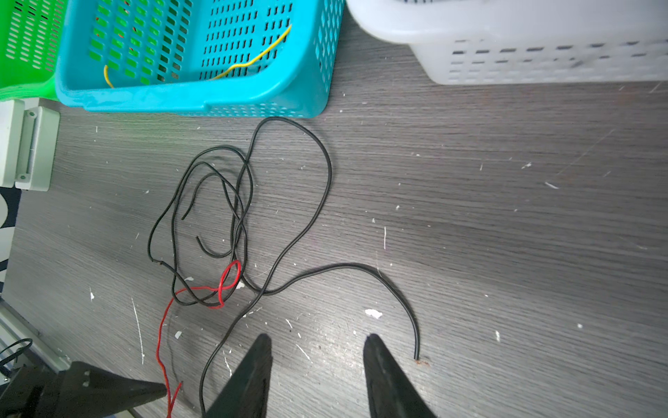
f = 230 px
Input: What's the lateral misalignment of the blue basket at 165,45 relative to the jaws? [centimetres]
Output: left 17.8
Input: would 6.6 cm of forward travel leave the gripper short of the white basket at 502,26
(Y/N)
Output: N
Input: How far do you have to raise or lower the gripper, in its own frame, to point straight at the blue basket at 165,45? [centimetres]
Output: up 12.5
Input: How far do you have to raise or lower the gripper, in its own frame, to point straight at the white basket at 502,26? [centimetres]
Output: up 10.5
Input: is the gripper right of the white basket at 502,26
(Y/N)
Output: N
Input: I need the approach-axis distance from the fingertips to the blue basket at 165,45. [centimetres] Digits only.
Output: 24.8
